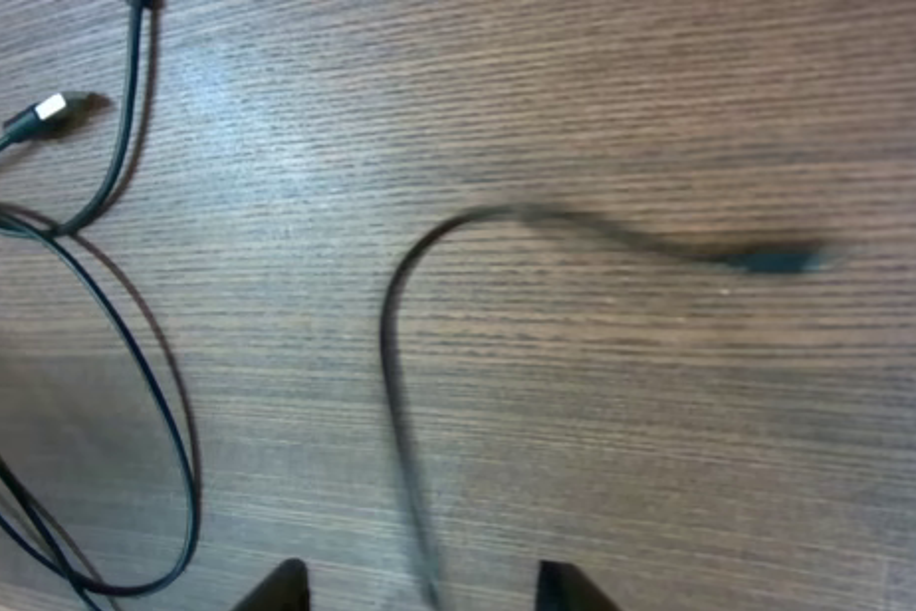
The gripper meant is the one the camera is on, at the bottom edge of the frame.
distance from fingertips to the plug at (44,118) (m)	0.215
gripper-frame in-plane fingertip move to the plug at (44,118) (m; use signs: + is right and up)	[-0.134, 0.054]
